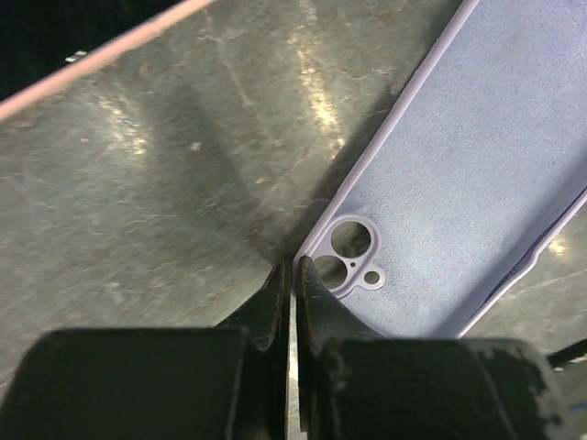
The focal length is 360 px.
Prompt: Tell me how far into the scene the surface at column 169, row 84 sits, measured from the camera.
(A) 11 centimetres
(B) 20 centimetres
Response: (A) 11 centimetres

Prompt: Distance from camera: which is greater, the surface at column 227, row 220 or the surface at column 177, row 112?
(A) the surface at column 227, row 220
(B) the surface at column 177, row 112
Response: (A) the surface at column 227, row 220

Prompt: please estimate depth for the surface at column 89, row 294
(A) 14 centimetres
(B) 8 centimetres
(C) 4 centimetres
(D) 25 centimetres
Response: (A) 14 centimetres

